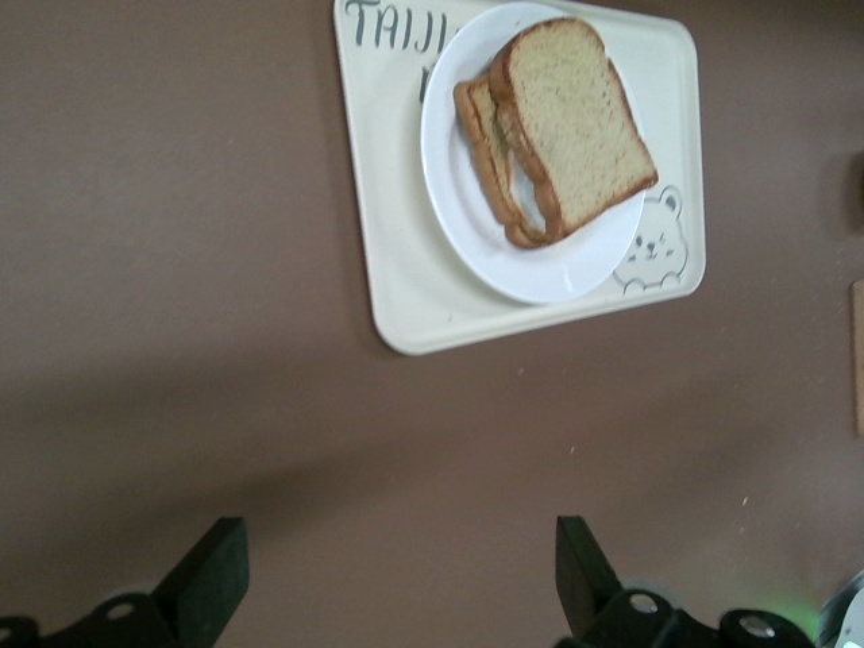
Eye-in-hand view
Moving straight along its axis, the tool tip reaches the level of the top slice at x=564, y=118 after 23.3 cm.
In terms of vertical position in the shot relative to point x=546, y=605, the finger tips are further up.
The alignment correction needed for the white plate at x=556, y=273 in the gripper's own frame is 11.3 cm right and 8.5 cm up.
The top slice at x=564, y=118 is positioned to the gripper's right.
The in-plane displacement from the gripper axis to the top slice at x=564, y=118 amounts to 10.3 cm right and 19.7 cm up.
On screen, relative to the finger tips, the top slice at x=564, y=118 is higher.
